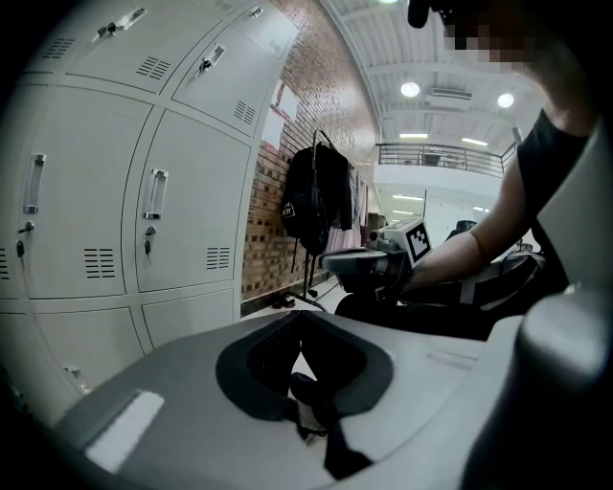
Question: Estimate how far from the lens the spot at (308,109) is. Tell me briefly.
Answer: The camera sees the spot at (308,109) at a depth of 116.6 cm.

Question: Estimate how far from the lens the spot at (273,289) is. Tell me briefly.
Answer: The camera sees the spot at (273,289) at a depth of 125.0 cm.

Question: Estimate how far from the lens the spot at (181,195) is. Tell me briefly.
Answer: The camera sees the spot at (181,195) at a depth of 26.1 cm.

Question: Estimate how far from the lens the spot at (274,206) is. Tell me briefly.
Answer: The camera sees the spot at (274,206) at a depth of 107.5 cm.

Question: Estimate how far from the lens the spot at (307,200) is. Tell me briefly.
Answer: The camera sees the spot at (307,200) at a depth of 98.3 cm.

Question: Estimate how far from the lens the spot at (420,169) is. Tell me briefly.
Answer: The camera sees the spot at (420,169) at a depth of 250.3 cm.

